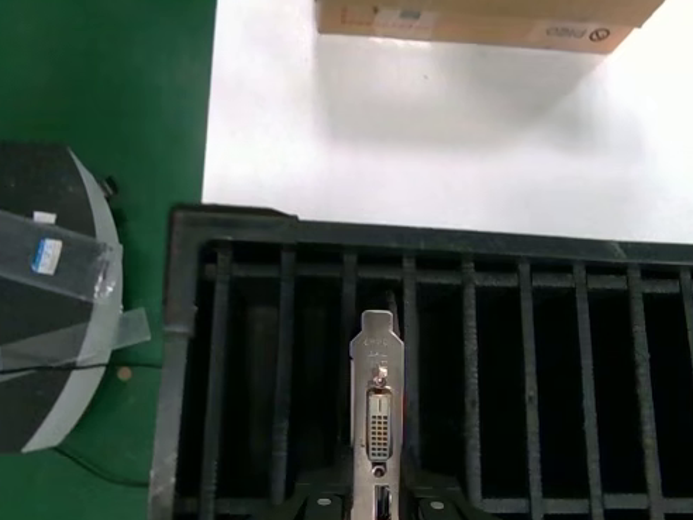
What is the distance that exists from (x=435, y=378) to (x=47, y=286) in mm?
707

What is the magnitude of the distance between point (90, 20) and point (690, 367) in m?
1.39

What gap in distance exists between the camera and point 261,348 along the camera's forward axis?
43.5 cm

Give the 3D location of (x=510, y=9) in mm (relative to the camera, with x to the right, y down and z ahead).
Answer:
(149, -227, 498)

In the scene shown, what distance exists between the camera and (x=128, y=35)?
128.2 cm

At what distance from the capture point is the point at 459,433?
0.35 m

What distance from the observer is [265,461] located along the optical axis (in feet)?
1.34

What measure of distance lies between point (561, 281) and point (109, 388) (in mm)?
999

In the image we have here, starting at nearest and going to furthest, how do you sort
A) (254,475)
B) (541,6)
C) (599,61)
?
(254,475)
(541,6)
(599,61)

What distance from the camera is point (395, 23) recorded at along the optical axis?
1.704ft

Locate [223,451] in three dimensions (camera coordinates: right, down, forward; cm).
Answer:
(-7.5, 11.7, 33.5)

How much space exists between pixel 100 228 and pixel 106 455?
0.47 meters

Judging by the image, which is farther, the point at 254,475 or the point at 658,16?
the point at 658,16

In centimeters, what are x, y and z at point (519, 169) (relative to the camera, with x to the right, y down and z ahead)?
(16.4, -8.6, 52.5)

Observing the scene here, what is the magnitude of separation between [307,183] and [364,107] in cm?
9.4

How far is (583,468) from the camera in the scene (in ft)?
1.14

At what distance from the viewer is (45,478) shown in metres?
1.06

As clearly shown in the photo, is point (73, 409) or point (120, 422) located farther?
point (120, 422)

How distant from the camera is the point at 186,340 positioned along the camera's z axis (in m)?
0.31

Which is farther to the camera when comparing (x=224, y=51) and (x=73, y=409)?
(x=73, y=409)

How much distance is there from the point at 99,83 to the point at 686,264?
125.4cm

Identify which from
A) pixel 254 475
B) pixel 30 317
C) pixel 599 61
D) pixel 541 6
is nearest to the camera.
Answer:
pixel 254 475

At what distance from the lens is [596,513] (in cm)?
33.7
